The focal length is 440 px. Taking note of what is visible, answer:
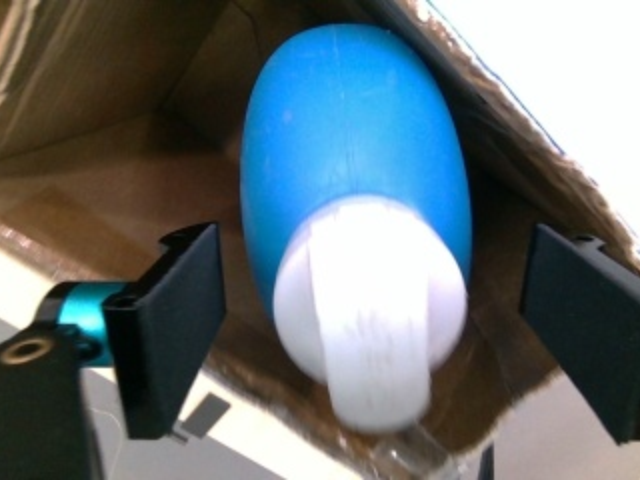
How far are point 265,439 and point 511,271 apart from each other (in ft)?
0.884

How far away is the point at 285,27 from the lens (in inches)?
9.19

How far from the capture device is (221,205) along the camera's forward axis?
7.86 inches

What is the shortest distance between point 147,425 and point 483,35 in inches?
9.69

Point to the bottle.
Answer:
(353, 201)

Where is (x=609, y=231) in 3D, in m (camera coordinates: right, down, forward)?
(0.061, -0.002, 0.088)

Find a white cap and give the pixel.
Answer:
(373, 301)

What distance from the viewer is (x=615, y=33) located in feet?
0.762

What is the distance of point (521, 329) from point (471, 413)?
0.099 feet

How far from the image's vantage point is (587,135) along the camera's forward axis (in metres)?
0.253

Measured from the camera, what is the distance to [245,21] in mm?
233

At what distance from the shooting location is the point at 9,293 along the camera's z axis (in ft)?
1.007

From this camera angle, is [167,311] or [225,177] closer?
[167,311]

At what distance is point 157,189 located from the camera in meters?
0.168

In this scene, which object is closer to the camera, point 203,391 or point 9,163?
point 9,163

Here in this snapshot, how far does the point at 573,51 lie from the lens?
236 mm

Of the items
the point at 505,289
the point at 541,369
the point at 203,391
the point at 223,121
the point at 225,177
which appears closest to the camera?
the point at 541,369

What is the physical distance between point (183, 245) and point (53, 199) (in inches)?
2.40

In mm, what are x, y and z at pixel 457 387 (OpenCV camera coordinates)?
(46, 49, 144)
